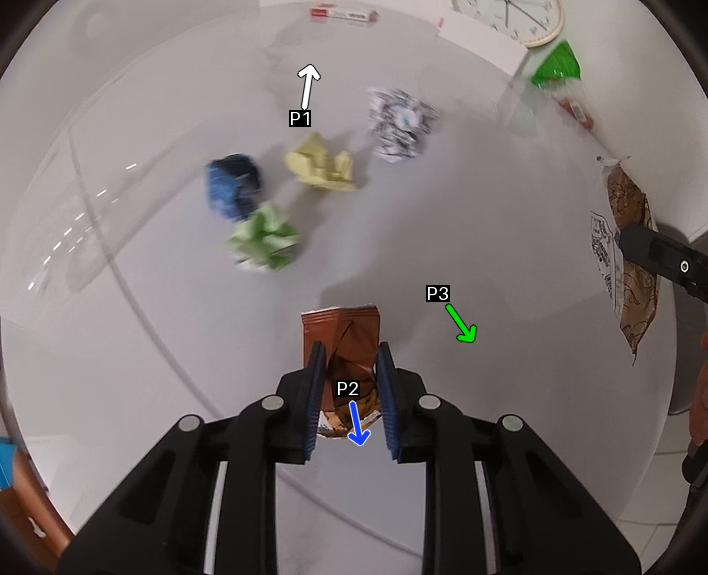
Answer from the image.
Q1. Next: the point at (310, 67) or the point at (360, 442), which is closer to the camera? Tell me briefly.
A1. The point at (360, 442) sits closer.

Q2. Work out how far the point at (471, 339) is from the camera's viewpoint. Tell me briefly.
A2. Somewhere near 165 millimetres.

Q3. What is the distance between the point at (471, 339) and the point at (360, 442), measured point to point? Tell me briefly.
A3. Estimated: 95 millimetres.

